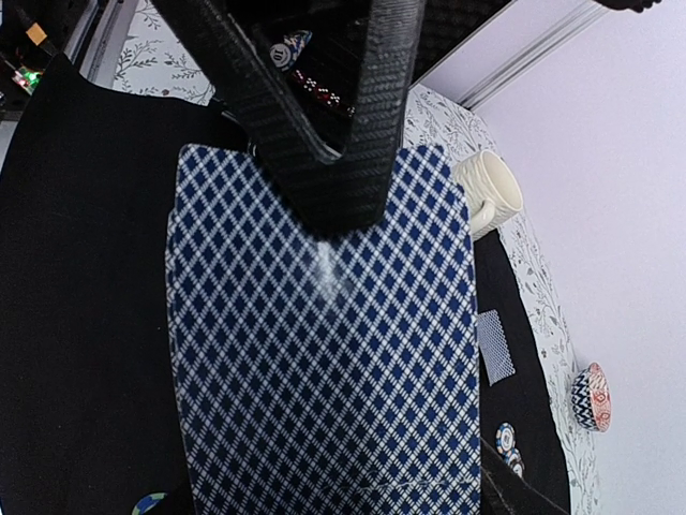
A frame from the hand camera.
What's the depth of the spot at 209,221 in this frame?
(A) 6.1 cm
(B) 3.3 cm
A
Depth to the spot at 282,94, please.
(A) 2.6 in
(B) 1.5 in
A
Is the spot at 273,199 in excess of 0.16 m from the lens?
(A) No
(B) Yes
A
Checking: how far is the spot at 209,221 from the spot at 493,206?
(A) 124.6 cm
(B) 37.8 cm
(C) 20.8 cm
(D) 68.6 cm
B
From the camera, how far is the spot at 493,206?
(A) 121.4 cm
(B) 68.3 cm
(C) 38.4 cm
C
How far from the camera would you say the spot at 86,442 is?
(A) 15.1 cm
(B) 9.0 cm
A
